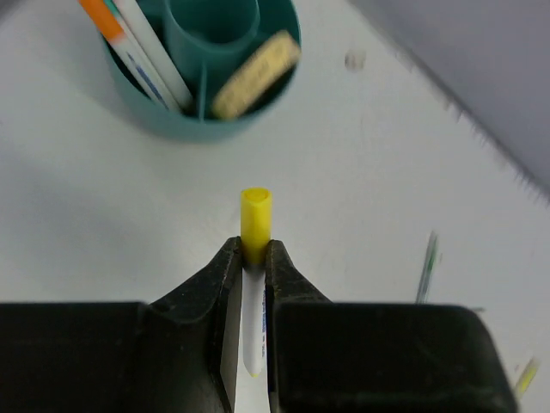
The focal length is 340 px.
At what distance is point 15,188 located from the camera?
277 mm

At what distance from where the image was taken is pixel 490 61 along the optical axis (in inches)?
15.71

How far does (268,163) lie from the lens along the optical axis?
0.35 meters

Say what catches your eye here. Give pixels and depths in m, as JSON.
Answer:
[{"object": "teal organiser", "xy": [198, 129], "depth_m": 0.259}, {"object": "yellow-capped pen", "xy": [255, 215], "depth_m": 0.131}]

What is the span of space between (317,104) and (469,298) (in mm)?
319

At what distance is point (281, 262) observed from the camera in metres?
0.11

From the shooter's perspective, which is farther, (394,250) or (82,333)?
(394,250)

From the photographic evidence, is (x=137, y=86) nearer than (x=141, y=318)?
No

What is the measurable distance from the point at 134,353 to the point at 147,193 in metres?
0.29

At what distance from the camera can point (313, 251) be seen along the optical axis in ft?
1.20

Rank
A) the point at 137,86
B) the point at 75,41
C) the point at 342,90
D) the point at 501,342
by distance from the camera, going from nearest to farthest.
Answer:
the point at 137,86 → the point at 75,41 → the point at 342,90 → the point at 501,342

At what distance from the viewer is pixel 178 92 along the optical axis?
0.26 m

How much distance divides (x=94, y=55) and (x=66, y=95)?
0.145 ft

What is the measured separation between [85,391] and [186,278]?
0.30 m

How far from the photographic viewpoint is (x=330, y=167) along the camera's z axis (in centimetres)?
37.6

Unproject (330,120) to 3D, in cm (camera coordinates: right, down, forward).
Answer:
(6.9, -9.9, 37.8)

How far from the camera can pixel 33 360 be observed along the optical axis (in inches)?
1.23

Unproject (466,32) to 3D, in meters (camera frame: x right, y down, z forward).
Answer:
(0.229, -0.205, 0.386)
